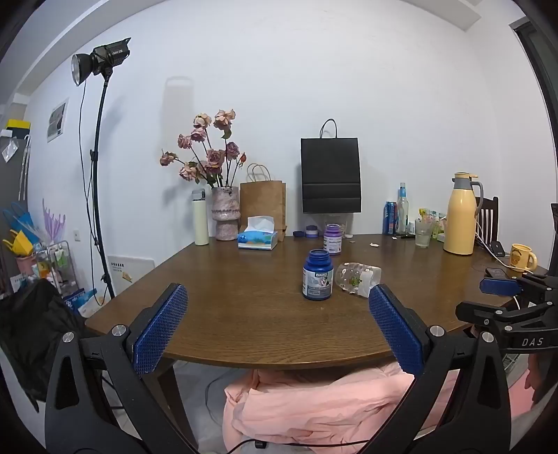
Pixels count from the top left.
What's the camera depth reading for the brown wooden table @ (244, 314) in millimetres? Just the number. -> 378
How far into the scene is the blue bottle @ (317, 275), counting from the camera in millimetres? Just the number. -> 411
How much deeper does point (157, 233) sit in the image than point (197, 216) in millimetres? Just the number. -> 213
I want to know how far point (426, 162) is from the camera. In millimetres, please. Just the number. -> 951
What's the z-distance of point (319, 236) from the camera in millimetres? Just the number. -> 1010
Depth estimate for point (205, 46), please. In millimetres, please. Just the number. -> 881
Camera-to-point (310, 238) range in millimetres? Just the number. -> 980
Estimate the camera's range to point (210, 313). In millimetres, please. Just the number. -> 375
